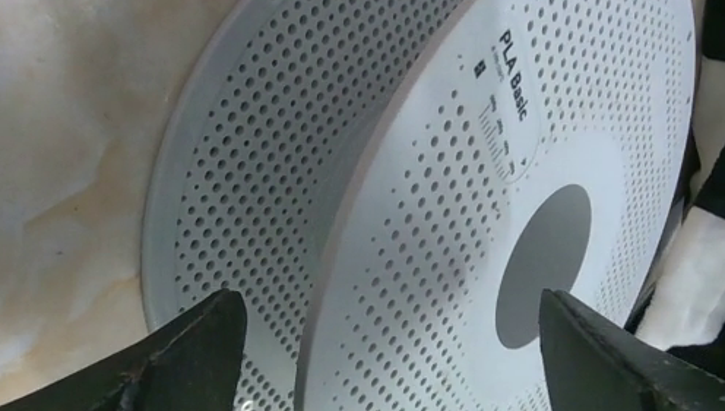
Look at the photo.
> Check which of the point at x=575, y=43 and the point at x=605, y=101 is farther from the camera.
the point at x=605, y=101
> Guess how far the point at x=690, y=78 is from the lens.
22.6 cm
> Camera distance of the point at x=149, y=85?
15.3 cm
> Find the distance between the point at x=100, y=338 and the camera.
16.6 cm
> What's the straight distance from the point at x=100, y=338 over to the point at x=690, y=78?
21.4 cm
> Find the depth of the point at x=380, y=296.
13.3 cm
